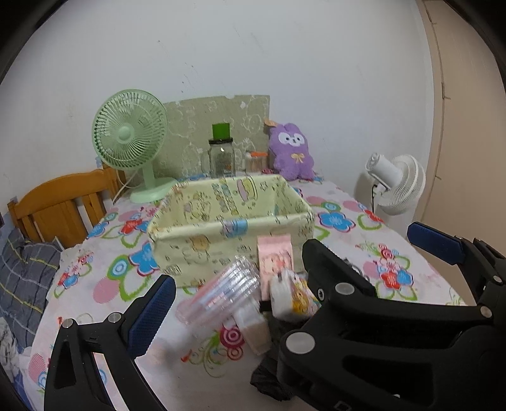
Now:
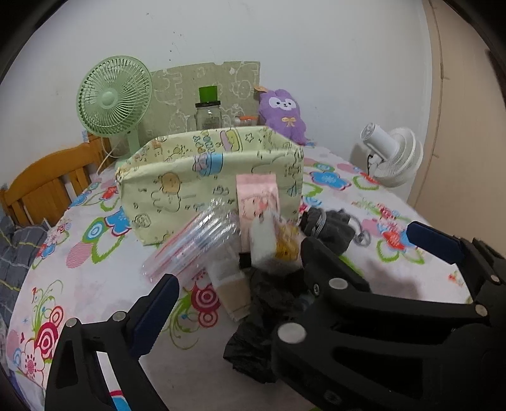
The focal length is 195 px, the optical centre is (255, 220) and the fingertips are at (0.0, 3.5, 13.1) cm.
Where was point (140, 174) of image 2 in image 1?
[173, 235]
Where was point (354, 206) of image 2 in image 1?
[357, 249]
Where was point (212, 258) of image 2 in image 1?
[238, 306]
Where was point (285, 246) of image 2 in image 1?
[299, 302]
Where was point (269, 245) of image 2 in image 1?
[287, 303]
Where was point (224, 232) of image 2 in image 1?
[247, 286]
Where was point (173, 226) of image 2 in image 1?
[200, 275]
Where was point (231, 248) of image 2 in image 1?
[253, 298]
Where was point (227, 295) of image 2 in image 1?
[250, 335]
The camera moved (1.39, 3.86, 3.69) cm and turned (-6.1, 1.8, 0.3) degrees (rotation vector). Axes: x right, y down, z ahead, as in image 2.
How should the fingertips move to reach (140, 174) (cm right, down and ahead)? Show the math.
Match in image 1: (173, 235)
Lens distortion: too large to triangulate
Depth ≈ 15.5 cm
Right of the camera ≈ -10.7 cm
Down from the camera ≈ -4.4 cm
Offset = (right, down, depth) - fingertips = (-10.7, -4.4, 15.5) - (0.0, 3.5, 13.1) = (-10.7, -7.9, 2.4) cm
Between the fingers? no
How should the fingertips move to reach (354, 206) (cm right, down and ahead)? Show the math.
Match in image 1: (357, 249)
Lens distortion: too large to triangulate
Depth ≈ 28.1 cm
Right of the camera ≈ 15.8 cm
Down from the camera ≈ -2.3 cm
Offset = (right, down, depth) - fingertips = (15.8, -2.3, 28.1) - (0.0, 3.5, 13.1) = (15.8, -5.8, 15.0) cm
Between the fingers? no
